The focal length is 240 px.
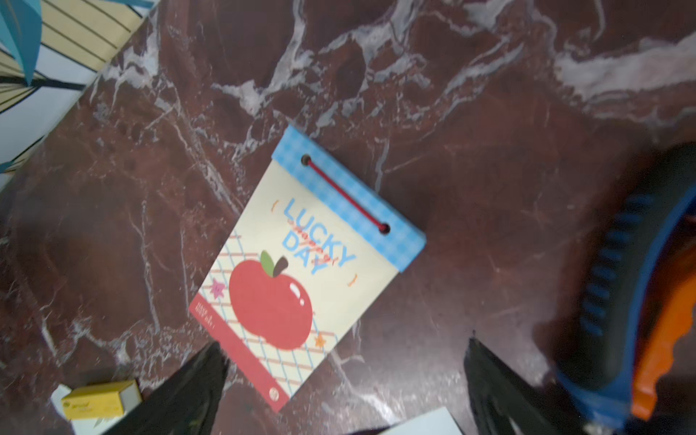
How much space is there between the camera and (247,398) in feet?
0.61

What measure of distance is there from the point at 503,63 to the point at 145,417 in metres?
0.18

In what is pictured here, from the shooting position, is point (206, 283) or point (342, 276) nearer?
point (342, 276)

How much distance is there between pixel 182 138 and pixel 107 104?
0.09 meters

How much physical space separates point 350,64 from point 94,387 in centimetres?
35.1

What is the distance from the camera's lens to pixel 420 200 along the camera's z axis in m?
0.14

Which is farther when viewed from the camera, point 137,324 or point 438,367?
point 137,324

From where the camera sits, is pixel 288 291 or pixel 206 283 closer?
pixel 288 291

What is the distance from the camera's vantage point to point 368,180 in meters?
0.14

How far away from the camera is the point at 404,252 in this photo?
12.2cm

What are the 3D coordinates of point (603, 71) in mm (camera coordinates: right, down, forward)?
(114, -58, 106)

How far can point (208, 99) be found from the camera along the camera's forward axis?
17.2 cm

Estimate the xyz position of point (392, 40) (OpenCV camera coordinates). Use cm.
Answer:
(2.7, -8.7, 13.1)

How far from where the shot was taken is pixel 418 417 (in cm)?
14.5

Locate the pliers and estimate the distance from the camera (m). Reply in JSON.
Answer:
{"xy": [610, 301], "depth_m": 0.100}

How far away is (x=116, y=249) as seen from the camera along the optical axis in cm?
21.8

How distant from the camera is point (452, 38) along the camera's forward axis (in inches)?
4.82

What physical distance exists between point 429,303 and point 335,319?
54 mm
